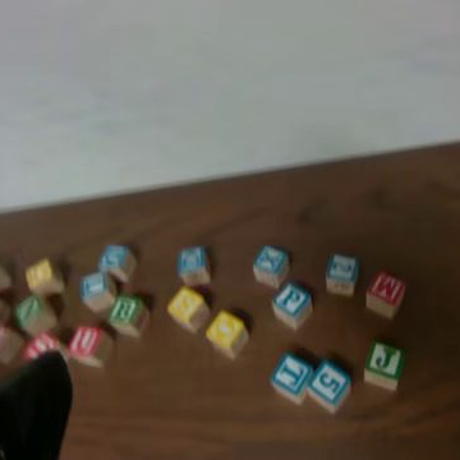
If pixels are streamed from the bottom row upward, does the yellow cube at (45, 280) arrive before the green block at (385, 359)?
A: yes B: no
B
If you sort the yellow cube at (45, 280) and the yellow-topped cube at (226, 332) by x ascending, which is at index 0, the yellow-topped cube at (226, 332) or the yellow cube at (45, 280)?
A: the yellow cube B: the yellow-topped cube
A
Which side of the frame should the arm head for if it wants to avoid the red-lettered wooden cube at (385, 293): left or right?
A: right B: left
B
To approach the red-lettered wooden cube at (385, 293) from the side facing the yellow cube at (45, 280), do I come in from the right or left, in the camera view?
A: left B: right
A
